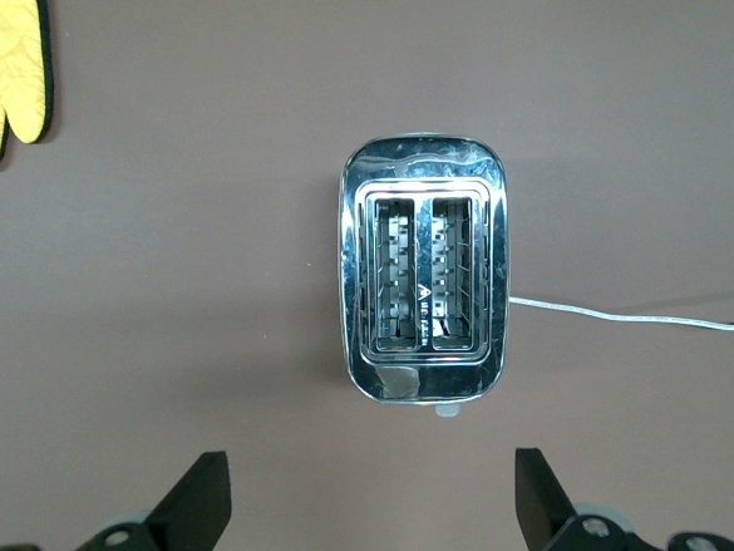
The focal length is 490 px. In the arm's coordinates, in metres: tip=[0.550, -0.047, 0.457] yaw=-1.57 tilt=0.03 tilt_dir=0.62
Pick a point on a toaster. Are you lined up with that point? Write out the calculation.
Toaster: pixel (423, 286)
Spot straight below the gripper: (395, 314)
Offset right in the image ≈ 0.026 m
Offset up in the image ≈ 0.029 m
Image right, in the arm's axes = (cos(yaw), sin(yaw)) = (cos(-1.57), sin(-1.57)) = (0.001, -1.000)
Image up, in the arm's axes = (-sin(yaw), cos(yaw)) = (1.000, 0.001)
Move = offset right · image right + offset up · image up = 0.026 · (0.001, -1.000) + 0.029 · (1.000, 0.001) = (0.029, -0.026) m
New position = tip + move = (0.550, -0.047) + (0.029, -0.026) = (0.579, -0.073) m
Length of the move = √(0.029² + (-0.026)²) = 0.039 m
Lined up (within 0.02 m)? 0.039 ≥ 0.02, so no
